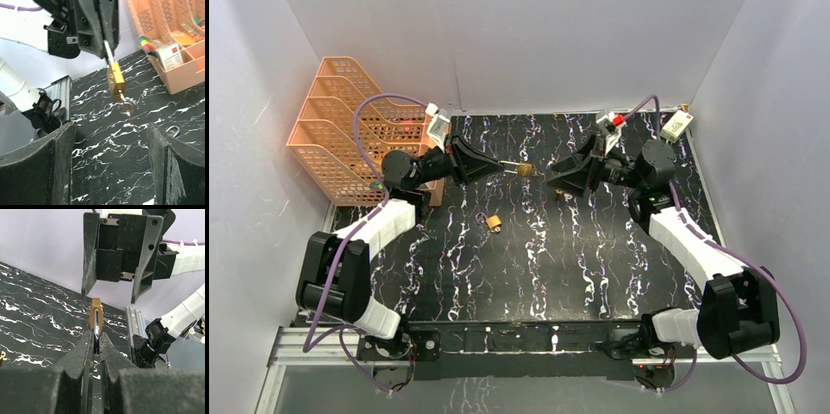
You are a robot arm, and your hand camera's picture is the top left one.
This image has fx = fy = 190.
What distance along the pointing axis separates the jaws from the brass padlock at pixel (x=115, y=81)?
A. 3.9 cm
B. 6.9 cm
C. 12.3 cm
A

